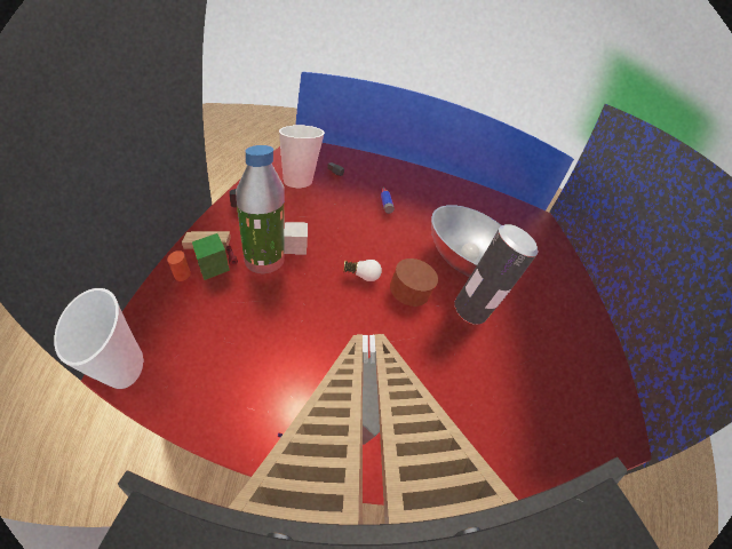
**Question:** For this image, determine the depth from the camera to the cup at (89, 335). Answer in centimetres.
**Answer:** 17.6

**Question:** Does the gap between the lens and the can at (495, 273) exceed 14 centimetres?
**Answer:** yes

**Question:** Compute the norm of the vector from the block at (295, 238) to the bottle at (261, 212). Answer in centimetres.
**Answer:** 8.5

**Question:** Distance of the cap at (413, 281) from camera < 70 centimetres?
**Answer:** yes

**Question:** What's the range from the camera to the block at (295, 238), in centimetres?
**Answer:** 35.2

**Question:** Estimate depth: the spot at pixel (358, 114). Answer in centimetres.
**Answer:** 68.4

